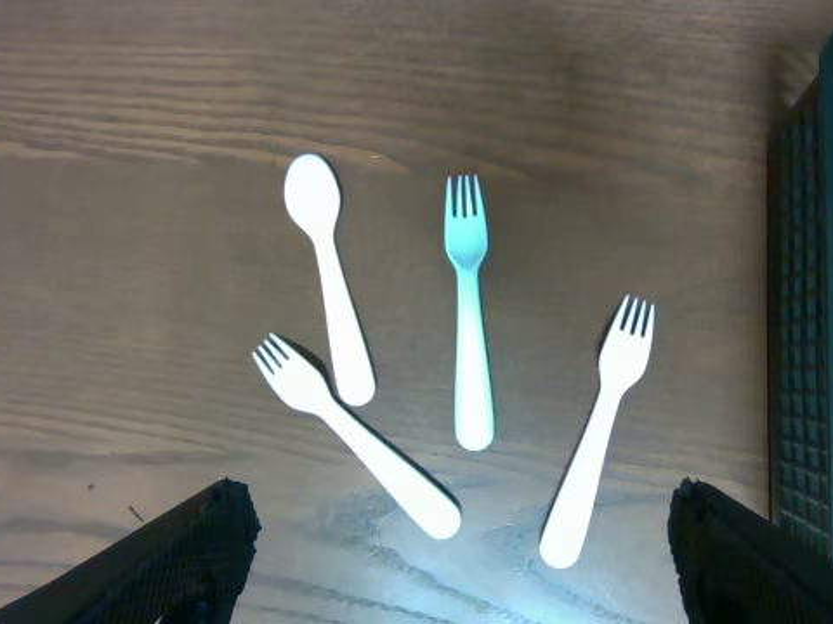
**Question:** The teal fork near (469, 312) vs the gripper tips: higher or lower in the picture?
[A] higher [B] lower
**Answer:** [A] higher

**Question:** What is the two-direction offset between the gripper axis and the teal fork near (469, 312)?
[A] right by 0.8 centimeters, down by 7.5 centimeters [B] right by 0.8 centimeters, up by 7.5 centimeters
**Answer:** [A] right by 0.8 centimeters, down by 7.5 centimeters

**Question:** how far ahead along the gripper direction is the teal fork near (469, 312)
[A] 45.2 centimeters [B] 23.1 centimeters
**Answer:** [B] 23.1 centimeters

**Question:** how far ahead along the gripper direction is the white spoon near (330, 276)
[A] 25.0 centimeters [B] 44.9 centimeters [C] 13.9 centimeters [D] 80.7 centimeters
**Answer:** [A] 25.0 centimeters

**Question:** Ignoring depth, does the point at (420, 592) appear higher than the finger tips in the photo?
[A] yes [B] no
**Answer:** [B] no

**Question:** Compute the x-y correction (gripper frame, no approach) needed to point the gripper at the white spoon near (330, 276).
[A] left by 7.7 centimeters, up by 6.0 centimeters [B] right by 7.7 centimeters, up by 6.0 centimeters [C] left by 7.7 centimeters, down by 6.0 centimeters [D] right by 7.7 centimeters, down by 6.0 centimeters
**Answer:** [C] left by 7.7 centimeters, down by 6.0 centimeters

